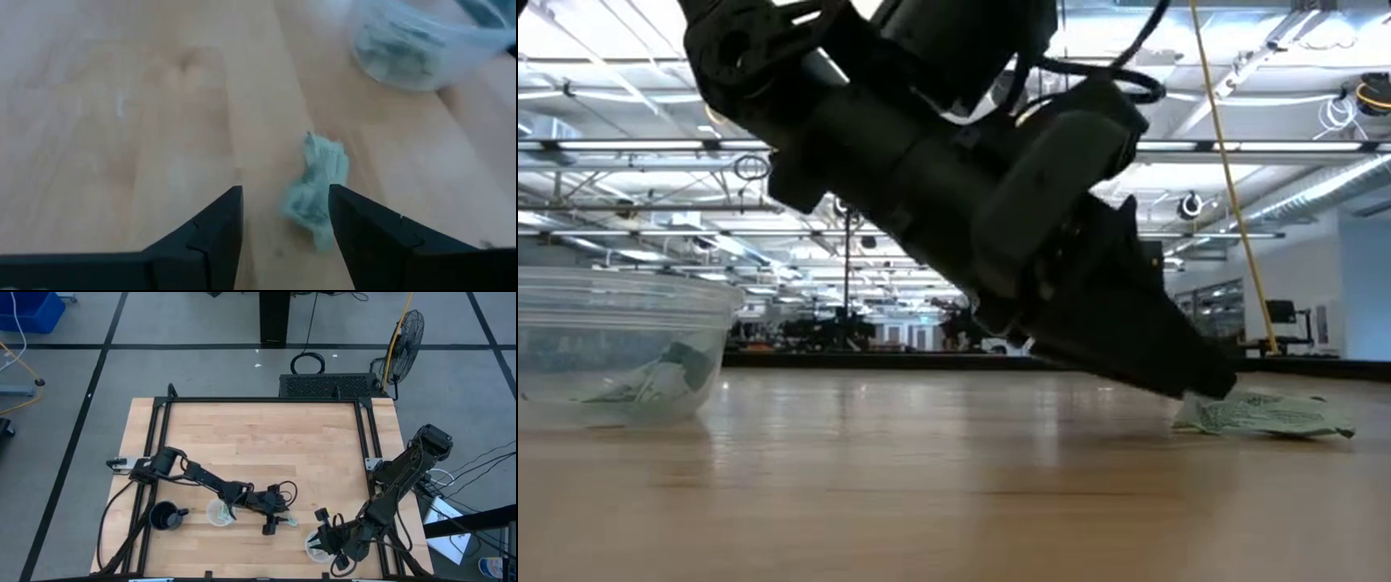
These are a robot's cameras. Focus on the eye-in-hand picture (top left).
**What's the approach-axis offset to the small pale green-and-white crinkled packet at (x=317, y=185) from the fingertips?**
0.8 centimeters or so.

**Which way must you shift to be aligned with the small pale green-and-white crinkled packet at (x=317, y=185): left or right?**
Going by the photo, right.

